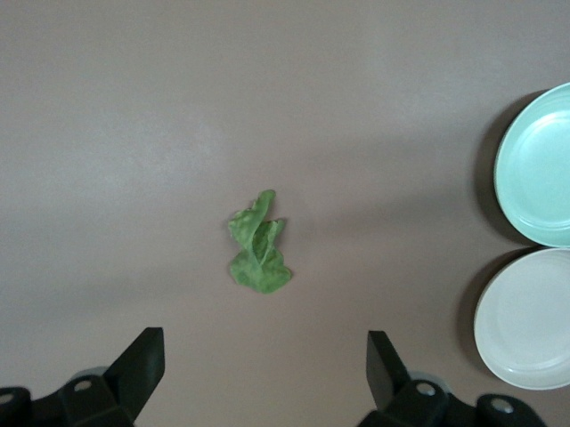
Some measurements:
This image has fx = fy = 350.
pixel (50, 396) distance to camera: 10.9 centimetres
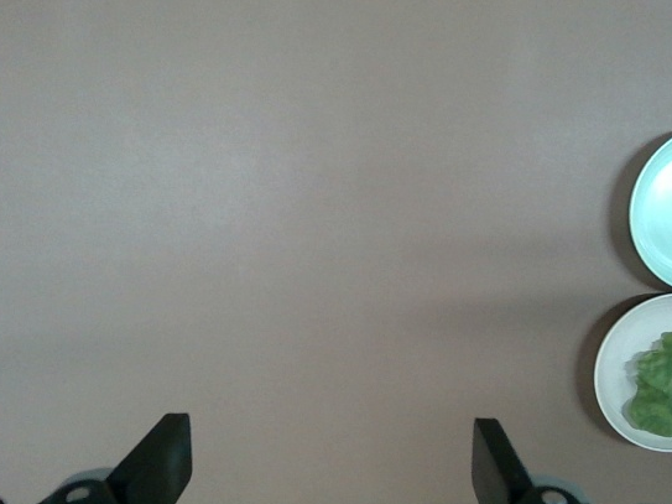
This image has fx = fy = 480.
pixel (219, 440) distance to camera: 60.9 centimetres
